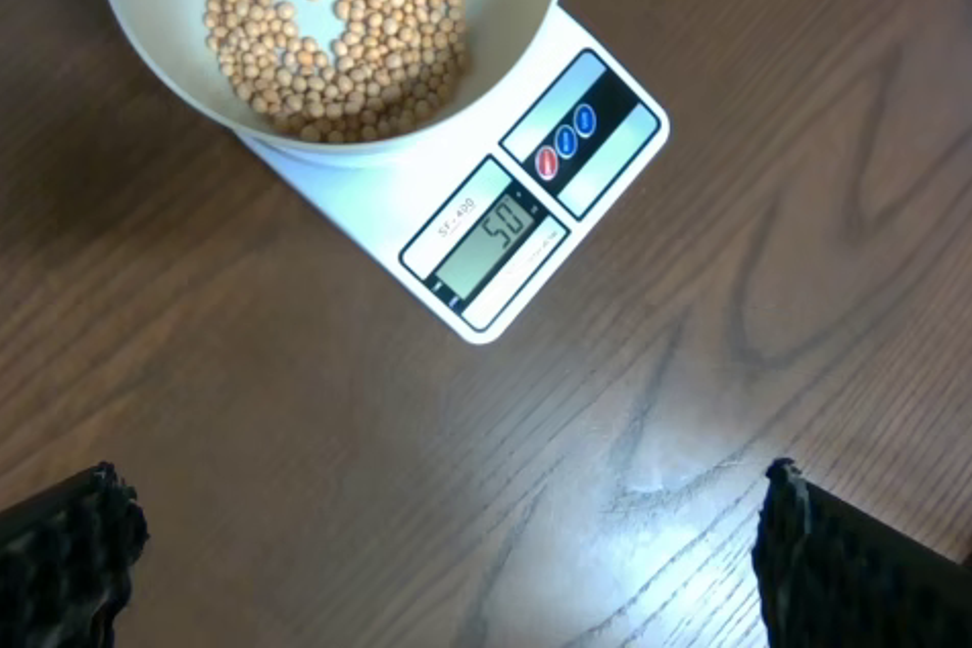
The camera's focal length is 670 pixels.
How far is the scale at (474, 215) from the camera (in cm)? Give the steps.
Real span ≈ 15.0 cm
Edges: (363, 247), (569, 17)
Span in pixels = √((569 − 363)² + (247 − 17)²) = 309 px
Depth = focal length × real span ÷ span in pixels = 670 × 15.0 ÷ 309 = 32.5 cm
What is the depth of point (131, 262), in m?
0.318
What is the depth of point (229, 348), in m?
0.319
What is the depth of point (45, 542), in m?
0.078
